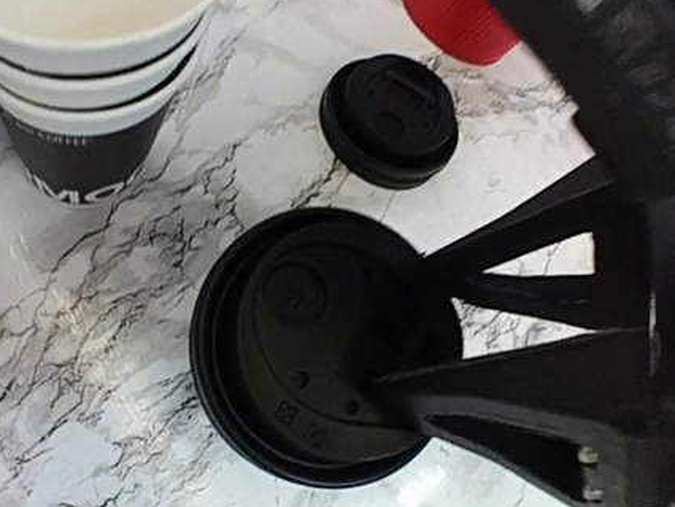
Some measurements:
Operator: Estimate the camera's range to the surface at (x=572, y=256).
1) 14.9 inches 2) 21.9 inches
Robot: 1
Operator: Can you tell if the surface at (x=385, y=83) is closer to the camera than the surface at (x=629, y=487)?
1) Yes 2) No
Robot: 2
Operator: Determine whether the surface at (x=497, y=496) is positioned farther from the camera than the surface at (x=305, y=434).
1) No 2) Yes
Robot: 2
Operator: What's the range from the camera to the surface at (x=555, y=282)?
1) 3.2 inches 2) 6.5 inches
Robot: 2
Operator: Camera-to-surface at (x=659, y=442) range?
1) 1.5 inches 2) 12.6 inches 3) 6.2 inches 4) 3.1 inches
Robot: 4
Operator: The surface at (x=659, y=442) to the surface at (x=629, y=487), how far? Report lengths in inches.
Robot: 0.9 inches
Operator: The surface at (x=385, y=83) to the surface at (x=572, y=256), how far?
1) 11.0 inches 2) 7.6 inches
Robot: 2
